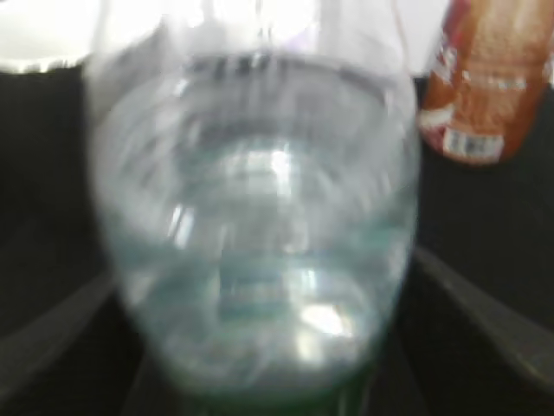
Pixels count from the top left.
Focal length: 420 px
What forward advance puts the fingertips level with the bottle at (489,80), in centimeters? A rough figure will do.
9 centimeters

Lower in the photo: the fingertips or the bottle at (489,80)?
the fingertips

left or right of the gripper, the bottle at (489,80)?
right

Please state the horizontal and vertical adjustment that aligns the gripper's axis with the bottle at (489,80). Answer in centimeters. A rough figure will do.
10 centimeters right; 4 centimeters up

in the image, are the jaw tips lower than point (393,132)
yes

